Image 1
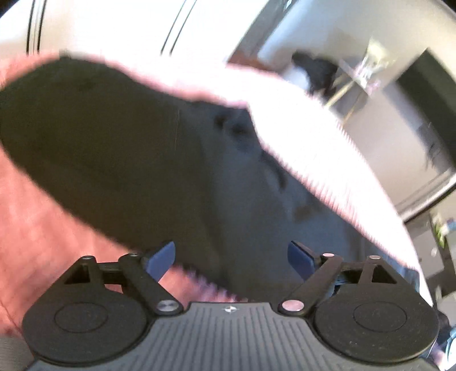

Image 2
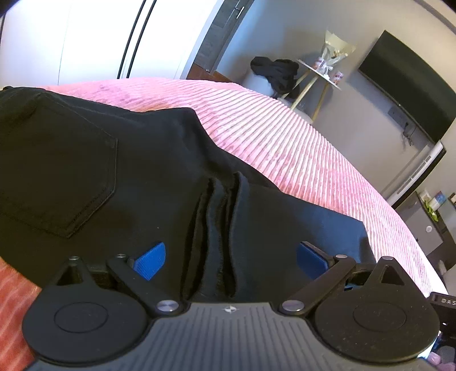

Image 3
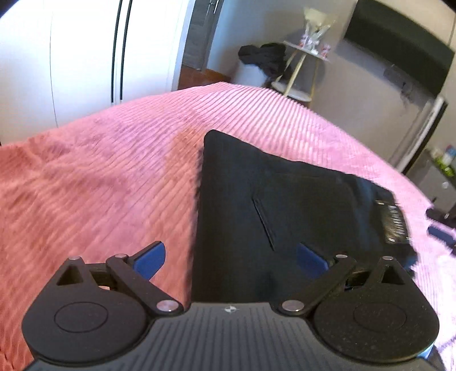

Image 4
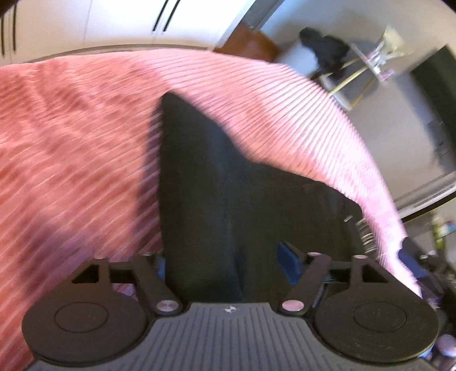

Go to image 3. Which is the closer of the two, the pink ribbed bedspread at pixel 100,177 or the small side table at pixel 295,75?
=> pink ribbed bedspread
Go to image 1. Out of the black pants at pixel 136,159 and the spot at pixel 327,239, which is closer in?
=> black pants at pixel 136,159
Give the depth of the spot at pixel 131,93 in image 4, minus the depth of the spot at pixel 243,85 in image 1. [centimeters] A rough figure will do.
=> -28
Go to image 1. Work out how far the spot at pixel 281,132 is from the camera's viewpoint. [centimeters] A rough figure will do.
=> 49
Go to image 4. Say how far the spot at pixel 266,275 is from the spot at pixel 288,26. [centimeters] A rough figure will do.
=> 250
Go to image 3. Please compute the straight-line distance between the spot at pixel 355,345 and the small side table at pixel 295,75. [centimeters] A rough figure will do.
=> 203
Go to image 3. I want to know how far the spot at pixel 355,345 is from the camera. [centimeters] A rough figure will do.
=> 4
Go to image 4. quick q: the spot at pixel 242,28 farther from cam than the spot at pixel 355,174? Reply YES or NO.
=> YES
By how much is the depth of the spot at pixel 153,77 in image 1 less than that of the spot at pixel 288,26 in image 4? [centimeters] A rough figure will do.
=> 134
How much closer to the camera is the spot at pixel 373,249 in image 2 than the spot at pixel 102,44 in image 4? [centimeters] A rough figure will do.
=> 33
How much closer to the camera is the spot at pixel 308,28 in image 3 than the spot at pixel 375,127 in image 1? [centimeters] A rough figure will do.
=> 36
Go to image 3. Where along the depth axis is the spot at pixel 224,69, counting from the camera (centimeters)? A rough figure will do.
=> 224
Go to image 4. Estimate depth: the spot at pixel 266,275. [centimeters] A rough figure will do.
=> 21
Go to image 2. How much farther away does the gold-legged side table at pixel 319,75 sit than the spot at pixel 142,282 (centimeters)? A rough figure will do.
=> 157
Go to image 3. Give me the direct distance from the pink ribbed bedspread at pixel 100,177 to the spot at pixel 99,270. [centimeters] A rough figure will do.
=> 25
